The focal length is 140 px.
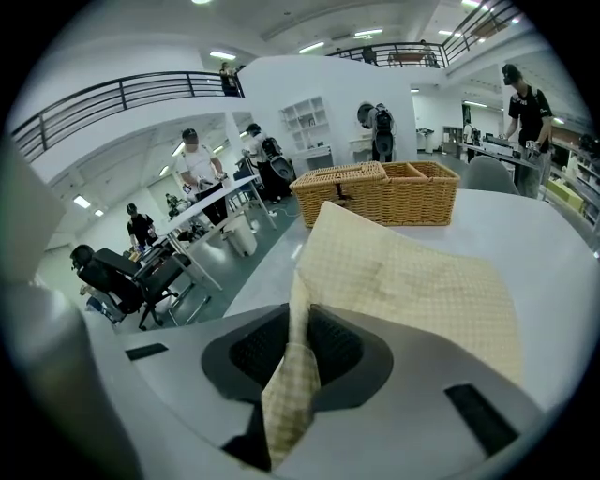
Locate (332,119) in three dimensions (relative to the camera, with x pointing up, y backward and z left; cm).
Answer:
(260.8, -257.9, -73.1)

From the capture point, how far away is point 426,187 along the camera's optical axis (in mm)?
175

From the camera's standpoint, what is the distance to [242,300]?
0.20 m

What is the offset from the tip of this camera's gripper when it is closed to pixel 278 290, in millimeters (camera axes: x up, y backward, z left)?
(-28, -96, 24)

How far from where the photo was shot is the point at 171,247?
191.5 cm

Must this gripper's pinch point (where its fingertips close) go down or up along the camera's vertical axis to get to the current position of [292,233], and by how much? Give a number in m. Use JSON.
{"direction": "up", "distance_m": 0.059}

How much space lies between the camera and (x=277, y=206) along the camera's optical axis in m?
2.56

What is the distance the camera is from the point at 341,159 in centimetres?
306.8

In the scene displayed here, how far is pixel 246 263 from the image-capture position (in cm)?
148.6

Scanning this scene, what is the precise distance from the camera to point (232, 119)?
270.1cm

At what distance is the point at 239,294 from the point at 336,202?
0.754 feet

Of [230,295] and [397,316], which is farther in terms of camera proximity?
[230,295]

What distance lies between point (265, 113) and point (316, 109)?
1.42 meters

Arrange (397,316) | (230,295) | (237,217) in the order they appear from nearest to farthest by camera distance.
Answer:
(397,316)
(230,295)
(237,217)

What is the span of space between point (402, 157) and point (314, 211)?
3.65 m

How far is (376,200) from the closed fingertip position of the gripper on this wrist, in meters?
0.21

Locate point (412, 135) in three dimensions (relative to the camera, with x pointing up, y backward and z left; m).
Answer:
(2.179, -2.158, -2.445)

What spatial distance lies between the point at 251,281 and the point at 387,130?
8.832 ft

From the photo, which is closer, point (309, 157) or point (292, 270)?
point (292, 270)

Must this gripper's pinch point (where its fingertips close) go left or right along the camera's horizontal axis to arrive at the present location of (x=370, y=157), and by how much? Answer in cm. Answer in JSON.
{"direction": "right", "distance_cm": 154.4}

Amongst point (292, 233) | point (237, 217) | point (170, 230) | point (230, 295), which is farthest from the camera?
point (237, 217)

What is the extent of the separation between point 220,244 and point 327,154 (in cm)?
267.1

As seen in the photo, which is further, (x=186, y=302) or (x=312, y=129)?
(x=312, y=129)

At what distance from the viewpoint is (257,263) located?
55.89 inches

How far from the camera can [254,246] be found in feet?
5.30

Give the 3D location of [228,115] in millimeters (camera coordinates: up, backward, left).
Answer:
(2932, -2588, 1730)

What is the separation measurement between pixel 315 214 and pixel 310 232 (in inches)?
1.57
